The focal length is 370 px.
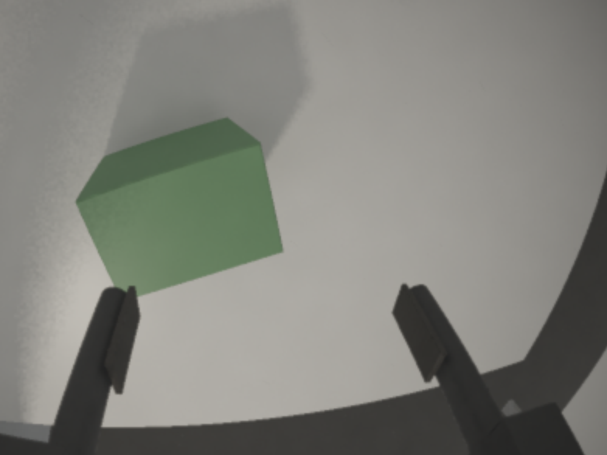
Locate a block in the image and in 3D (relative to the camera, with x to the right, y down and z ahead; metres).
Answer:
(180, 207), at (-0.052, -0.009, 0.151)

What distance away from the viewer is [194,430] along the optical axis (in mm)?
1274

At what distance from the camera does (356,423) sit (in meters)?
1.62

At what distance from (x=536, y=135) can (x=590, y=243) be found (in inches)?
83.05

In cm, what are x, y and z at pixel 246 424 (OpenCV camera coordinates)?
(-21.2, 81.3, 135.0)

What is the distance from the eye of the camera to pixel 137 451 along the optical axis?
1.23m

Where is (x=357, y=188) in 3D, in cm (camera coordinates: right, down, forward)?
(4.2, -3.0, 28.2)

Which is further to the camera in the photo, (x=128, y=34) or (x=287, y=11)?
(x=287, y=11)

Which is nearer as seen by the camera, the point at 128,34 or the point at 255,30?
the point at 128,34

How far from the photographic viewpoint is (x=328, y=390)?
379mm

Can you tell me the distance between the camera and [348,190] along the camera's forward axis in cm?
28.0

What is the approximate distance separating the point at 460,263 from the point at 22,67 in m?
0.41

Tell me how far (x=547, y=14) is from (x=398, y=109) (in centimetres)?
22.6

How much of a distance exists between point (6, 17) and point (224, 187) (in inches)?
7.11

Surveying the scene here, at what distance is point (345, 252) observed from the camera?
30.3cm

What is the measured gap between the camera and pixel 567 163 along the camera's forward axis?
37.3 cm

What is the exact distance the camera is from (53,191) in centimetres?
20.1
